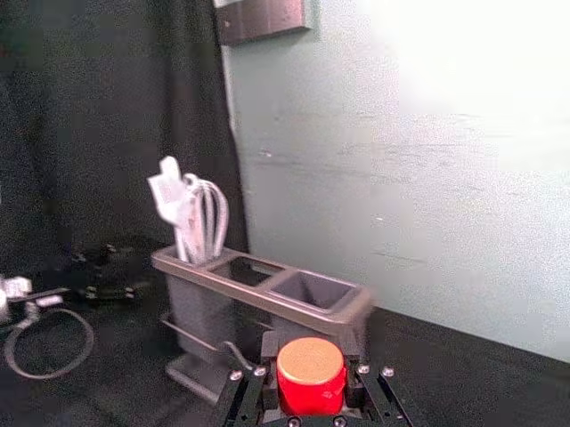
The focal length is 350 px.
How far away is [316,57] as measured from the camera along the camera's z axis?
0.81 m

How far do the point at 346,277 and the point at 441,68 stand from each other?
0.54m

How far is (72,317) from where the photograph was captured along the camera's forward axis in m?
0.55

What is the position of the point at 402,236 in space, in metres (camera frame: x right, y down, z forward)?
(0.273, 0.051, 0.812)

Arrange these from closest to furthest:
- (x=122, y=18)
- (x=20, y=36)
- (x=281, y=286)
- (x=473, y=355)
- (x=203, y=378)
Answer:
(x=281, y=286) → (x=203, y=378) → (x=473, y=355) → (x=20, y=36) → (x=122, y=18)

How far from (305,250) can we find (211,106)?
47.3 cm

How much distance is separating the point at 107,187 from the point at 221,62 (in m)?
0.44

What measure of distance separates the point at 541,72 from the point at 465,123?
0.14 meters

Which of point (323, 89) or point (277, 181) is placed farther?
point (277, 181)

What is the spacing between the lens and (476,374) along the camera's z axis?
408 mm

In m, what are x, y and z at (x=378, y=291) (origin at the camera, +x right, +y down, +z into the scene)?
(0.238, 0.197, 0.892)

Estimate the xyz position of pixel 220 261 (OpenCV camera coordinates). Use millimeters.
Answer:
(-65, 48, 359)

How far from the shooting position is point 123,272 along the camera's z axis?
731mm

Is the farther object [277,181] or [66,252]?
[277,181]

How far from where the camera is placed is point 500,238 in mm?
696

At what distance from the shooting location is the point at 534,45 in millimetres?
581

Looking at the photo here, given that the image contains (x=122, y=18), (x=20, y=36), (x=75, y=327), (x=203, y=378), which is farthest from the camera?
(x=122, y=18)

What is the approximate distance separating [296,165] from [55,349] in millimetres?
646

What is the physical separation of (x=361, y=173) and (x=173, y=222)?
1.828ft

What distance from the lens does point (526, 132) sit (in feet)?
2.04

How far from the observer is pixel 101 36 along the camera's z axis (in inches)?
30.47

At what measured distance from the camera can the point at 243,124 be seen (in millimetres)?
989

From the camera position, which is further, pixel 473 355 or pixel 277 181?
pixel 277 181
